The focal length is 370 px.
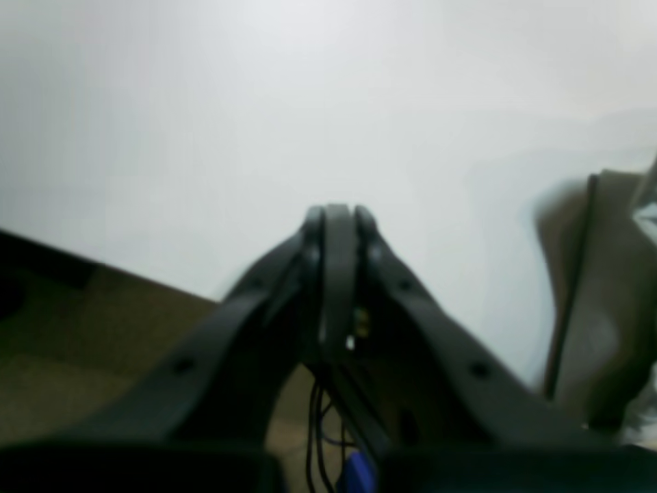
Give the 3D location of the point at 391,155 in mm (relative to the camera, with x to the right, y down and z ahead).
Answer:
(28, -40, 165)

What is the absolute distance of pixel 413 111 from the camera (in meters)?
0.16

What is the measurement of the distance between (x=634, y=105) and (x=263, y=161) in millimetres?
202

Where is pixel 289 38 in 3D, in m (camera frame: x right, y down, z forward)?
(-0.015, -0.080, 0.143)

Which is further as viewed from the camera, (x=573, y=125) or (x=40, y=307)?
(x=40, y=307)

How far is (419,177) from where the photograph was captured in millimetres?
171

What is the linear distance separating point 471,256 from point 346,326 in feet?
0.37

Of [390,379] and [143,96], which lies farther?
[143,96]

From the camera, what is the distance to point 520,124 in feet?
0.59

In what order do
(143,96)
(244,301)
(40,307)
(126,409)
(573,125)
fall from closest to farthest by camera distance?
(126,409)
(244,301)
(143,96)
(573,125)
(40,307)

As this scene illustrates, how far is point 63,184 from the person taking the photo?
0.435 ft

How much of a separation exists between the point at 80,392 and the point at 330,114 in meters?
0.91

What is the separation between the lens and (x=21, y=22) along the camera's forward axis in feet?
0.39

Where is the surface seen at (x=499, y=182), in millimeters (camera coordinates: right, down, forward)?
(84, -32, 183)

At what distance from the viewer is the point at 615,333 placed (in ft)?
0.67

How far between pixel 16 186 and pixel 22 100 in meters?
0.03

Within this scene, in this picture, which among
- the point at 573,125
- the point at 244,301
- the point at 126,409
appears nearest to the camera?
the point at 126,409

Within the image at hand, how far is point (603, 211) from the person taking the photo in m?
0.20

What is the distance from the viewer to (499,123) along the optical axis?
17.7 centimetres

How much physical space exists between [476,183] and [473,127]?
0.087 ft

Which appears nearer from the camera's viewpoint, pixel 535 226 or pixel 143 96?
pixel 143 96

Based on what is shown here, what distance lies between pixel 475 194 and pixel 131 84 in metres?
0.15

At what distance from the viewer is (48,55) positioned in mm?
123
